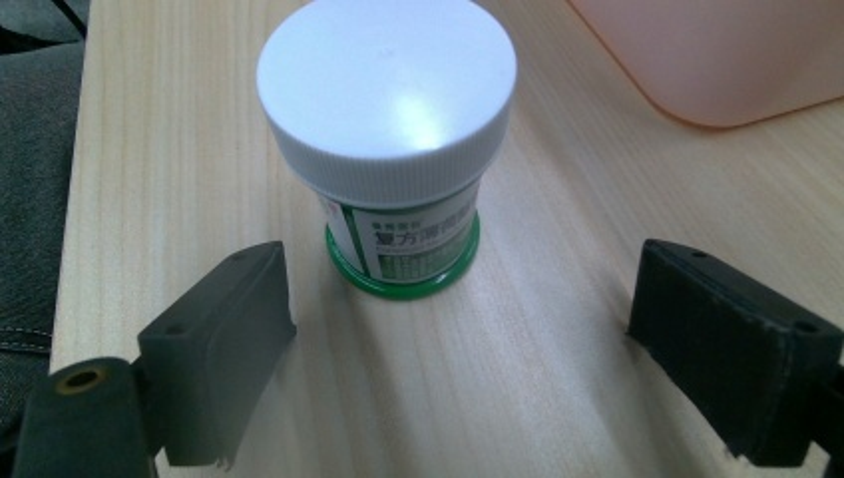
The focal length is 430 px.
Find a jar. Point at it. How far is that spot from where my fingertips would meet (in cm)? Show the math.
Where the fingertips would meet: at (455, 263), depth ≈ 11.2 cm
Jar: at (393, 150), depth ≈ 5.8 cm
Ahead = object depth - fingertip depth = 5.8 - 11.2 = -5.4 cm
Right of the fingertips ≈ -1.3 cm
Down from the fingertips ≈ -1.8 cm
Straight-line distance = √(ahead² + right² + down²) = √((-5.4)² + (-1.3)² + (-1.8)²) = 5.8 cm
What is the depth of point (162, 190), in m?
0.122
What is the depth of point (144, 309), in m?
0.104
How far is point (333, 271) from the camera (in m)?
0.109
